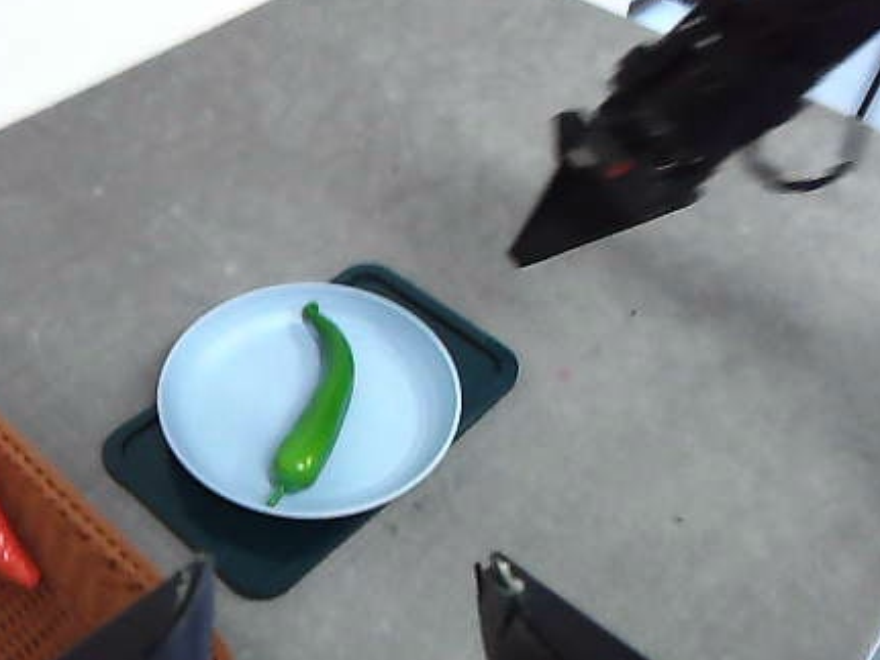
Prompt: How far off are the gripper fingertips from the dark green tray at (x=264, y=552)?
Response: 440 millimeters, roughly.

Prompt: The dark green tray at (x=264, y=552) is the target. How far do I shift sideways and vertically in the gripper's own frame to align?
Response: The gripper should go 52 millimeters to the left and 213 millimeters down.

